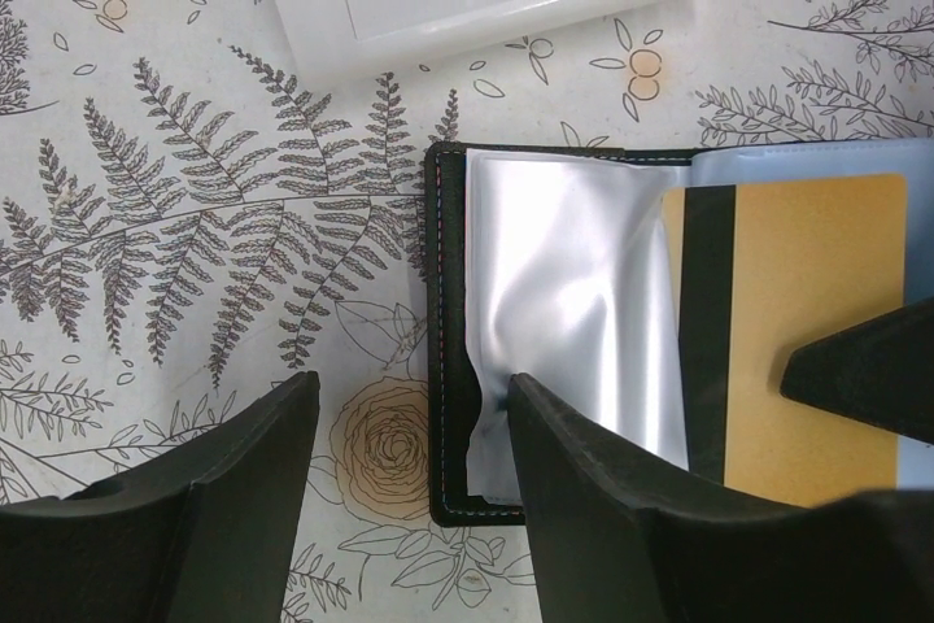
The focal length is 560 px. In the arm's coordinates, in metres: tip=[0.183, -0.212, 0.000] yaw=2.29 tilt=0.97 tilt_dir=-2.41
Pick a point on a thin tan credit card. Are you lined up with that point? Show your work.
Thin tan credit card: at (789, 273)
Where the gripper would land, going straight down: (415, 387)
Gap right in the picture ≈ 0.097 m
Gap up in the picture ≈ 0.029 m
Picture right, in the arm's axes = (cos(yaw), sin(yaw)) = (cos(2.29), sin(2.29)) = (-0.659, 0.752)
Picture up, in the arm's axes = (-sin(yaw), cos(yaw)) = (-0.752, -0.659)
Move = gap right × picture right + gap up × picture up = 0.097 × (-0.659, 0.752) + 0.029 × (-0.752, -0.659) = (-0.086, 0.054) m
Target = tip + move = (0.183, -0.212) + (-0.086, 0.054) = (0.097, -0.158) m
Distance to move = √((-0.086)² + 0.054²) = 0.102 m
Lined up (within 0.02 m)? 0.102 ≥ 0.02, so no
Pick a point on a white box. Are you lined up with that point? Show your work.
White box: at (357, 38)
Where the gripper would land, going straight down: (415, 387)
Gap right in the picture ≈ -0.013 m
Gap up in the picture ≈ 0.082 m
Picture right, in the arm's axes = (cos(yaw), sin(yaw)) = (cos(2.29), sin(2.29)) = (-0.659, 0.752)
Picture up, in the arm's axes = (-sin(yaw), cos(yaw)) = (-0.752, -0.659)
Move = gap right × picture right + gap up × picture up = -0.013 × (-0.659, 0.752) + 0.082 × (-0.752, -0.659) = (-0.053, -0.064) m
Target = tip + move = (0.183, -0.212) + (-0.053, -0.064) = (0.130, -0.276) m
Distance to move = √((-0.053)² + (-0.064)²) = 0.083 m
Lined up (within 0.02 m)? 0.083 ≥ 0.02, so no
